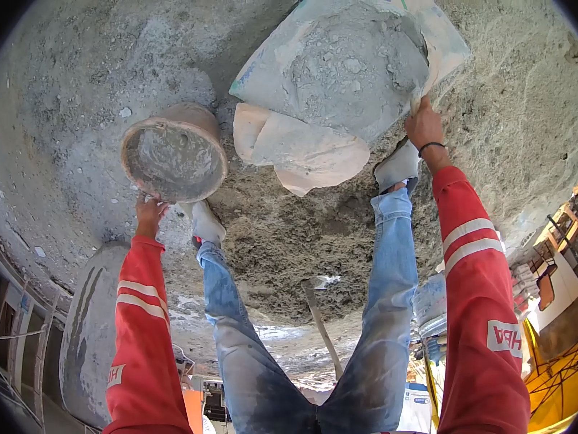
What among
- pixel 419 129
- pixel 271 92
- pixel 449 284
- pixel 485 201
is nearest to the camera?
pixel 449 284

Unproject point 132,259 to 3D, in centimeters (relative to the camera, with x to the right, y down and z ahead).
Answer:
(-30.0, 7.9, 34.1)

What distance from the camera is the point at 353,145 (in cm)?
52.0

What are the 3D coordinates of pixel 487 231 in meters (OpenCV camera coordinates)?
(0.277, 0.018, 0.217)

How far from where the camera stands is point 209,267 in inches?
28.22

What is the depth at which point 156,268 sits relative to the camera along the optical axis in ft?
1.216

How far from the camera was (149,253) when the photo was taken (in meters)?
0.371

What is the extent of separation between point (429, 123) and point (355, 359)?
52.1cm

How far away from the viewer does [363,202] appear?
0.721 m

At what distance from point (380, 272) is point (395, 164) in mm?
317

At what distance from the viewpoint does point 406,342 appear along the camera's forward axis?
1.270ft

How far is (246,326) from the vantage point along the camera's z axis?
0.572 metres

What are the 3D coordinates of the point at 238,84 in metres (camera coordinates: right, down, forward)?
(-0.119, -0.309, 0.446)

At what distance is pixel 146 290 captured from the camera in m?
0.294

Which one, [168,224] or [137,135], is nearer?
[137,135]

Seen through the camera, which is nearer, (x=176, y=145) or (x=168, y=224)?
(x=176, y=145)

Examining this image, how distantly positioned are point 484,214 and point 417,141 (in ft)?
0.636

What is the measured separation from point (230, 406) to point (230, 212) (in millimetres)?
660

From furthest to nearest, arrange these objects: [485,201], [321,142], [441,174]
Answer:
[485,201]
[321,142]
[441,174]

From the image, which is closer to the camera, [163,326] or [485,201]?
[163,326]

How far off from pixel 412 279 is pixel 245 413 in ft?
1.692

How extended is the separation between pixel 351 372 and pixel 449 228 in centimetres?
36.6

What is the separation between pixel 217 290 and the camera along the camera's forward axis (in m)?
0.634
